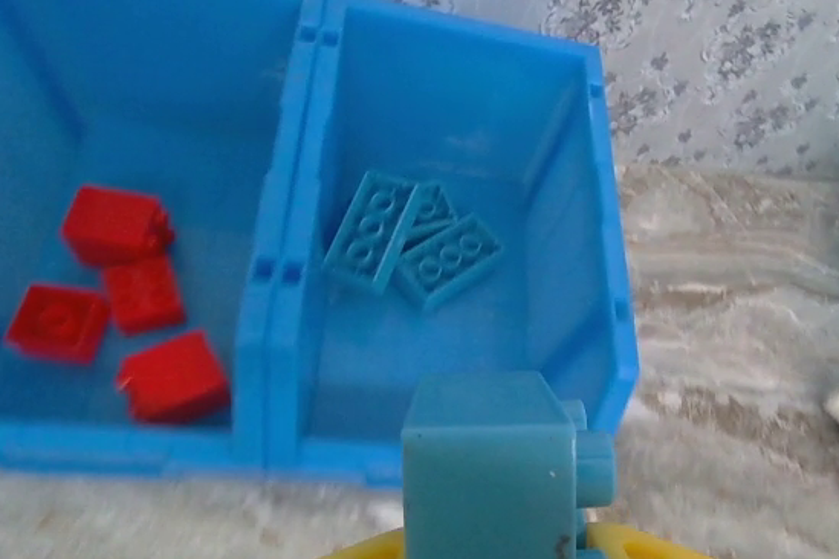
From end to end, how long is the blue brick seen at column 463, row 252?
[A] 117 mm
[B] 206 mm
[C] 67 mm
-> C
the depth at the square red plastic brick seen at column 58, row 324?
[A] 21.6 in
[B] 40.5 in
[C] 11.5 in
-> C
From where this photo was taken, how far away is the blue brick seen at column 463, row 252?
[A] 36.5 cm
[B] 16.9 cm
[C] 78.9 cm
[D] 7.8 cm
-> A
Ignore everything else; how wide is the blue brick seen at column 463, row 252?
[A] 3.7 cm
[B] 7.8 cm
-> A
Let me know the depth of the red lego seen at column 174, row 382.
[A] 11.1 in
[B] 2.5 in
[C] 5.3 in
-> A
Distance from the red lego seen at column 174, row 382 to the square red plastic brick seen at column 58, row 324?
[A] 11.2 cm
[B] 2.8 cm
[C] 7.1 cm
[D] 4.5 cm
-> C
